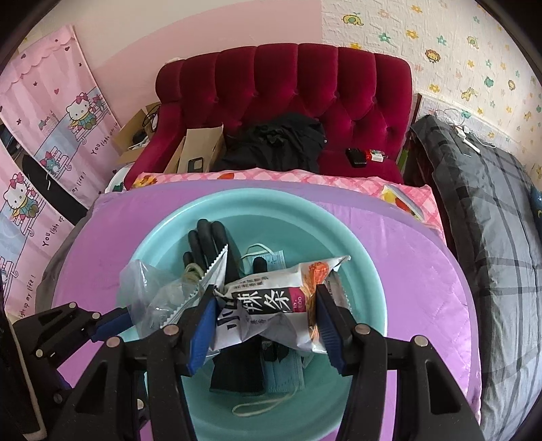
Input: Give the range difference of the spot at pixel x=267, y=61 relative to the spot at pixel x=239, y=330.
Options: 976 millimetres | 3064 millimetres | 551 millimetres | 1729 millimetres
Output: 551 millimetres
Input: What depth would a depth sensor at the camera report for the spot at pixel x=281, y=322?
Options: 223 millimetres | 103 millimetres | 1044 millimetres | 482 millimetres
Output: 103 millimetres
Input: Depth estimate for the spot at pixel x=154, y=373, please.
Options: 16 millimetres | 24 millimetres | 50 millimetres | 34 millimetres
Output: 50 millimetres
